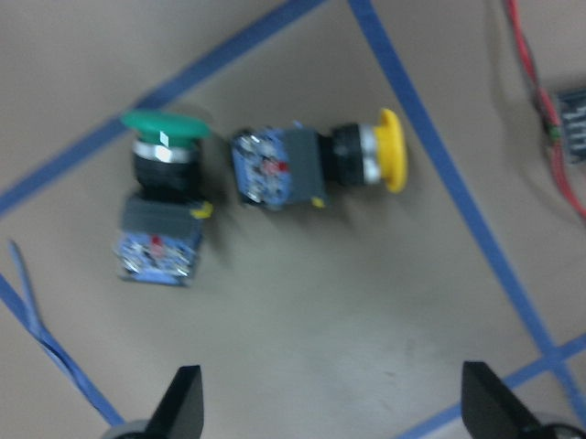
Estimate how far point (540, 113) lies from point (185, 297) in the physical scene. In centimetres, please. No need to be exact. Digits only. 21
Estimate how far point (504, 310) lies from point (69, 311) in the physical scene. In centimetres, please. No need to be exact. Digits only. 25
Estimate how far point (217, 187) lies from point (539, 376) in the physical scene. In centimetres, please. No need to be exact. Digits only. 22
